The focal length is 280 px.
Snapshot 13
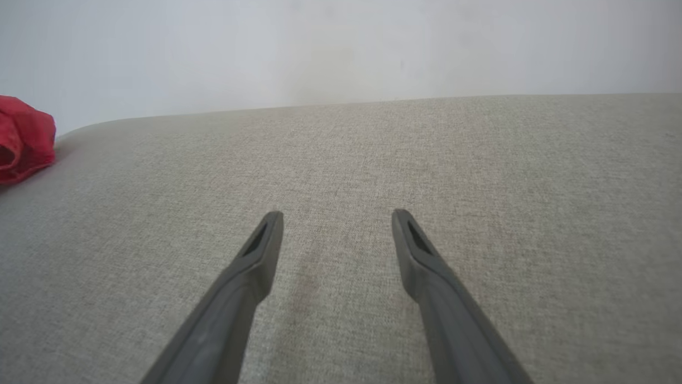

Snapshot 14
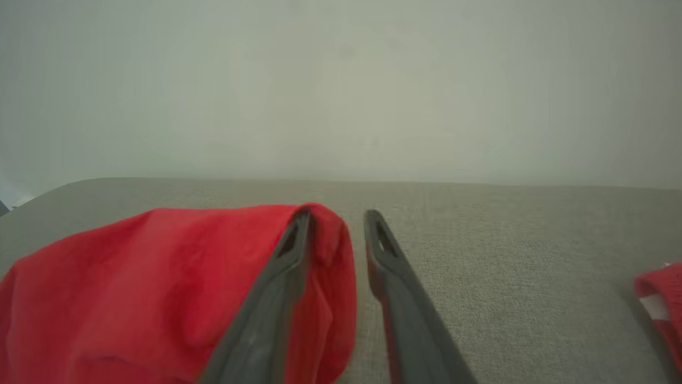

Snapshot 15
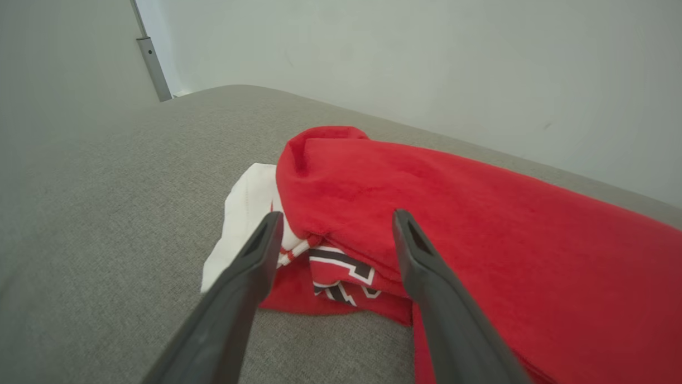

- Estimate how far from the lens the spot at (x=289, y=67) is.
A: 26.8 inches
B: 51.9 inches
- A
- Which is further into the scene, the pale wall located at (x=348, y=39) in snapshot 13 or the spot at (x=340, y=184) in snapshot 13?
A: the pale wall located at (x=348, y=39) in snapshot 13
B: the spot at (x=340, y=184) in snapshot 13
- A
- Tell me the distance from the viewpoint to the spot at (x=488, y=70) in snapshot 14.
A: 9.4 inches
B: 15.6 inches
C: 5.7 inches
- B
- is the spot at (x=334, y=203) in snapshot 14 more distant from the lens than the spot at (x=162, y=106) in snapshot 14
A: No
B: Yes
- A
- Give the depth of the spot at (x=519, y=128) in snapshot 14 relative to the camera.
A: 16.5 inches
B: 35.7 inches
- A
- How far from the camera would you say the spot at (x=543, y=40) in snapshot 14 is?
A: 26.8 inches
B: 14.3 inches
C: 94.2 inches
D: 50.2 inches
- B
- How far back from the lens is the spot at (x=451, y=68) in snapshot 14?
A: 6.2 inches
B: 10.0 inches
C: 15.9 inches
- C
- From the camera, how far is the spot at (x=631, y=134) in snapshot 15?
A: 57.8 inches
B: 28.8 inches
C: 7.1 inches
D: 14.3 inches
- D
